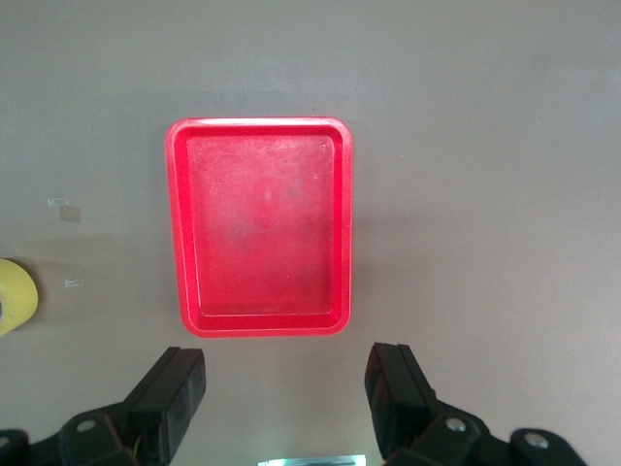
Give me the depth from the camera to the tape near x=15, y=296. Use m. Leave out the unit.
0.548
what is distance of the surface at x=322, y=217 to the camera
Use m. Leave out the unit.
0.582
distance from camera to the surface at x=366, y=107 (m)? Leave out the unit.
0.549
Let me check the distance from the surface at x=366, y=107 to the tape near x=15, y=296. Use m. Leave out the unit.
0.587
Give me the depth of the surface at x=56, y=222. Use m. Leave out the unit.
0.575
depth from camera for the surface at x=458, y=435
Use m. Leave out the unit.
0.141
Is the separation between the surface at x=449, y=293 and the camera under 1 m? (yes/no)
Yes
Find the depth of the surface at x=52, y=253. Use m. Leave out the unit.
0.586
